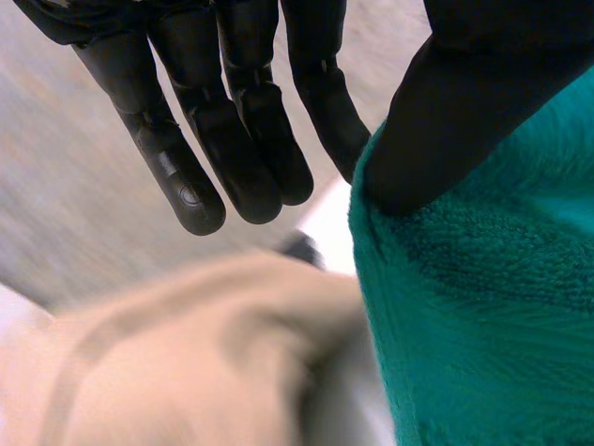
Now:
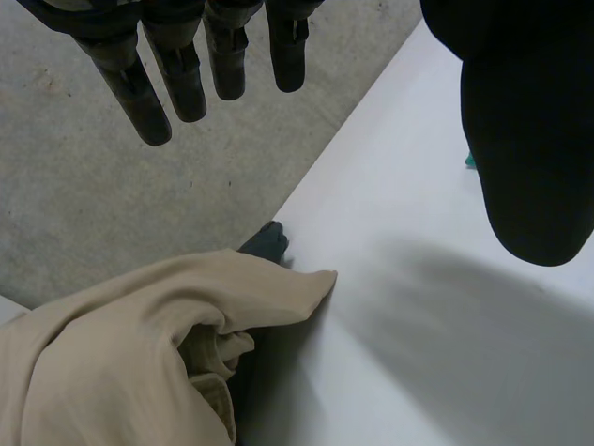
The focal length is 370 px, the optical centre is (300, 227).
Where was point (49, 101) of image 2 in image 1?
[78, 94]
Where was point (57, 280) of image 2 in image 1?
[73, 278]
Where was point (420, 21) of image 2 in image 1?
hidden
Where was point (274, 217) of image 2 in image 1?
[299, 226]
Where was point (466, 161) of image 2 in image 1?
hidden
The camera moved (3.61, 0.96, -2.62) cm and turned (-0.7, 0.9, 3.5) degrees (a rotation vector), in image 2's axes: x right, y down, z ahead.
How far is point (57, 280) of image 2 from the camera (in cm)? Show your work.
Match in image 1: (73, 278)
Lens distortion: small
Without the rotation = (73, 278) rotated by (0.7, -0.9, -3.5) degrees = (69, 288)
Disparity in x = 69 - 57 = 12 px
Pixels from centre = 69 - 300 = -231 px
Depth = (focal length × move right - pixels from centre × move ahead) / disparity = (370 × 3.61 - (-231) × (-2.62)) / 12 = (1335.7 - 605.22) / 12 = 730.48 / 12 = 60.9 cm
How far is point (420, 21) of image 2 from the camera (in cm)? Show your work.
Match in image 1: hidden, so can't triangulate
Depth ≈ 68.2 cm
